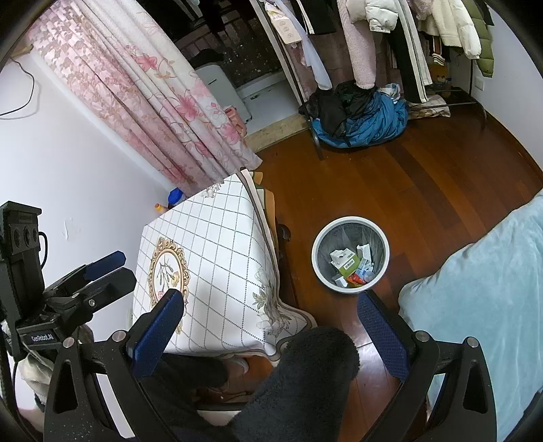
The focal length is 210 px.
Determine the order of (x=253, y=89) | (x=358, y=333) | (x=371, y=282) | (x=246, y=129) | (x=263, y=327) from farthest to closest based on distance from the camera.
(x=253, y=89), (x=246, y=129), (x=358, y=333), (x=371, y=282), (x=263, y=327)

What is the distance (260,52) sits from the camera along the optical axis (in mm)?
1880

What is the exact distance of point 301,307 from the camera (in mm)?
860

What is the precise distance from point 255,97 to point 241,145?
1341mm

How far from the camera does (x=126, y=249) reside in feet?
3.306

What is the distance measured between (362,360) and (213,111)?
4.747ft

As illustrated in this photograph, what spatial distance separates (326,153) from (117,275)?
4.240 feet

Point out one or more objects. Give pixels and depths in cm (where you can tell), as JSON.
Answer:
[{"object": "pale blue blanket", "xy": [475, 299]}, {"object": "green-and-white carton", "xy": [348, 262], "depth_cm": 71.0}, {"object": "white checked cloth", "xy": [210, 258], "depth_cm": 60.3}, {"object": "round white trash bin", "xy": [316, 261], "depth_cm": 65.5}]

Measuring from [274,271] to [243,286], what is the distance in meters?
0.126

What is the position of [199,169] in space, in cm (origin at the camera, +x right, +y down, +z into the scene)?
(-46.4, -39.3, 126.9)

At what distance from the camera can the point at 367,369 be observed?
616 mm

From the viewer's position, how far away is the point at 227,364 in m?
0.728

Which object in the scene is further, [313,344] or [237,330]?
[237,330]

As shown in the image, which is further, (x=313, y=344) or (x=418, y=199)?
(x=418, y=199)

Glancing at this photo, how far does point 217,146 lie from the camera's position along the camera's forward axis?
122.9 centimetres

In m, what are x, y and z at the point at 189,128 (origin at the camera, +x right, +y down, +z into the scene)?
(-0.485, -0.605, 1.080)

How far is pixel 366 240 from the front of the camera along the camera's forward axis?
0.700 metres

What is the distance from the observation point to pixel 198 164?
1.255 metres
